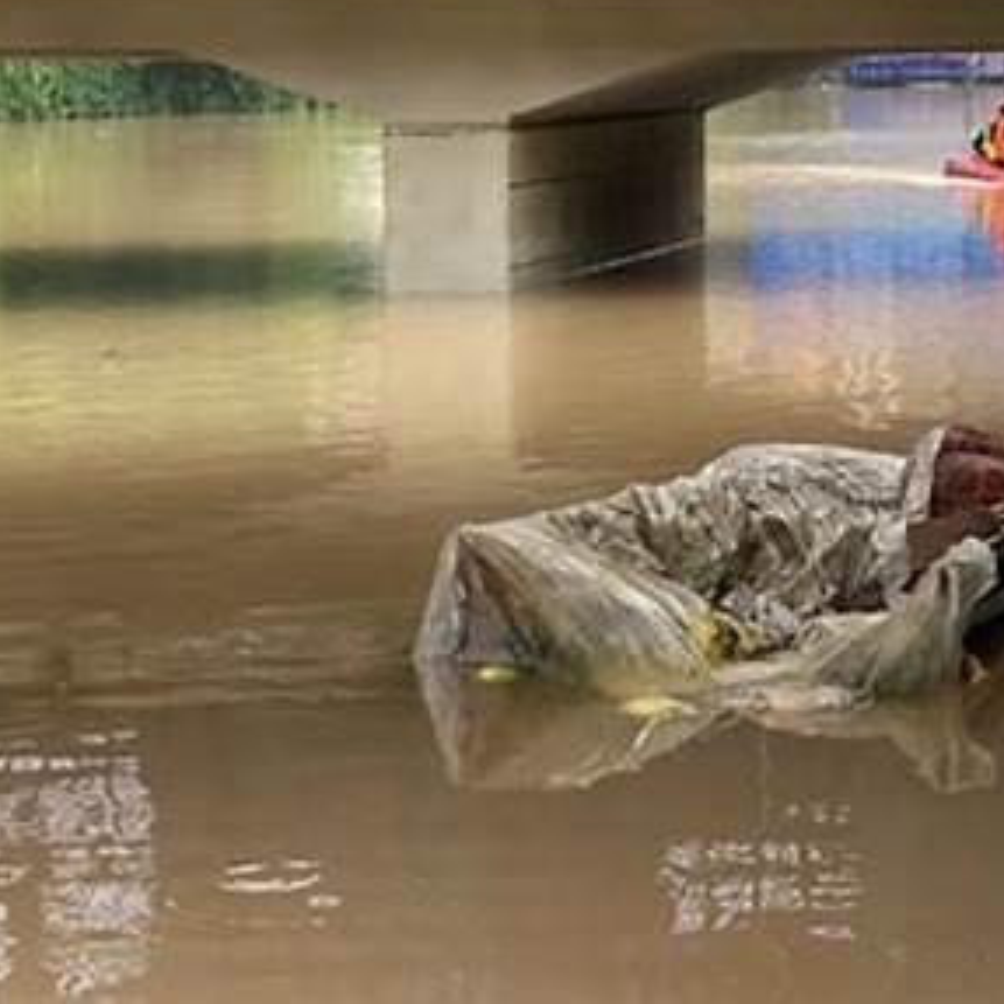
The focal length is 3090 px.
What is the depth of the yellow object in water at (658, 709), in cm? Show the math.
Edges: (620, 711), (691, 703)
Physical size: about 20.7 cm
Apparent size = sqrt((691 - 620)^2 + (711 - 703)^2) = 71 px
Distance from the camera = focal length * physical size / apparent size = 3090 * 20.7 / 71 = 900.9 cm
